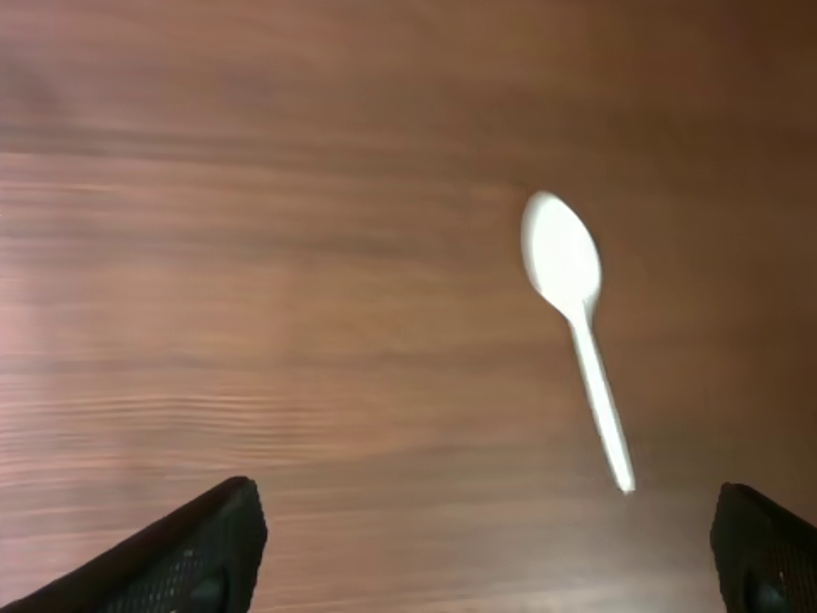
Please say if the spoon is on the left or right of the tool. right
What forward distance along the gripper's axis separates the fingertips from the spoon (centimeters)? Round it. 21
